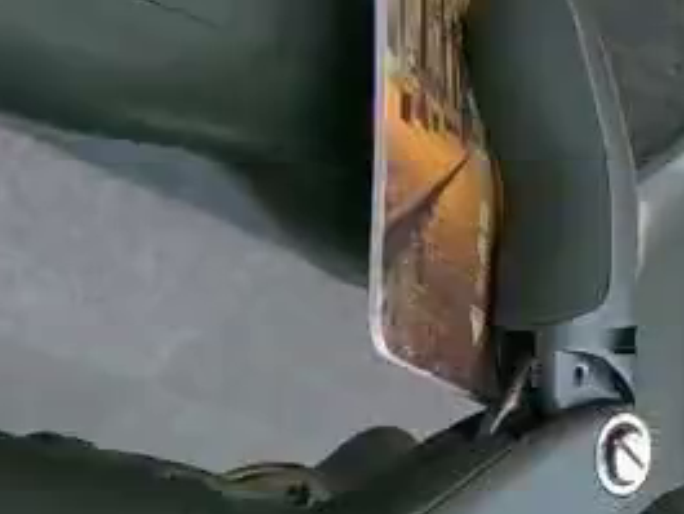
Prompt: Distance of the spot at pixel (682, 365) relative to the spot at pixel (680, 220)? (Unit: m) No need to be exact. Format: JSON
Response: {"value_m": 0.2}

Prompt: Need depth of the spot at pixel (215, 269) from the camera. (Unit: m) No need to be exact. Format: JSON
Response: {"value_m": 1.7}

Prompt: Does the spot at pixel (231, 295) appear closer to the camera than the spot at pixel (680, 220) in this picture? Format: JSON
Response: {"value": false}

Prompt: Which is the more faraway one, the spot at pixel (11, 334) or the spot at pixel (682, 365)? Format: JSON
Response: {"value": "spot at pixel (11, 334)"}

Prompt: camera to the spot at pixel (231, 318) distance pls
(Unit: m) No need to be exact. Format: JSON
Response: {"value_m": 1.8}

Prompt: Find the distance between the spot at pixel (656, 246) and the camera. (Unit: m) No need to be exact. Format: JSON
Response: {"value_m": 1.4}

